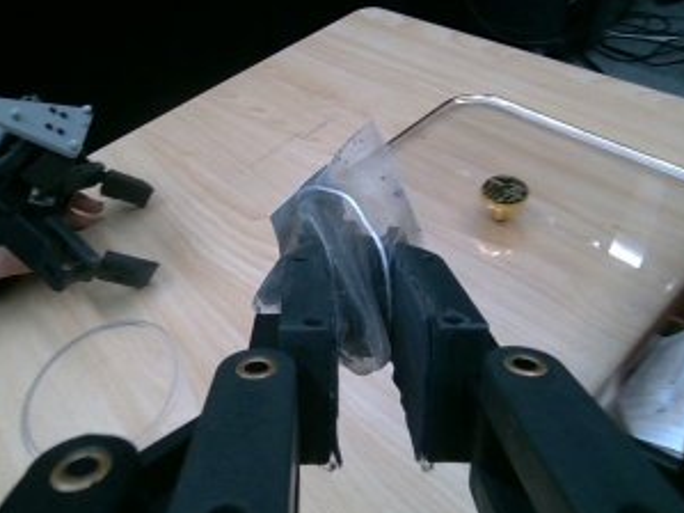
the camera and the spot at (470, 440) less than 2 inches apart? no
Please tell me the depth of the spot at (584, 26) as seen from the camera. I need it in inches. 62 inches
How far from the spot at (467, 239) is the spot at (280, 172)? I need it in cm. 18 centimetres
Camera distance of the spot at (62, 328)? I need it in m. 0.35 metres
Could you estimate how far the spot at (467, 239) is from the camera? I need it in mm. 369 millimetres
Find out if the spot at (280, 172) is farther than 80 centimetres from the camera no
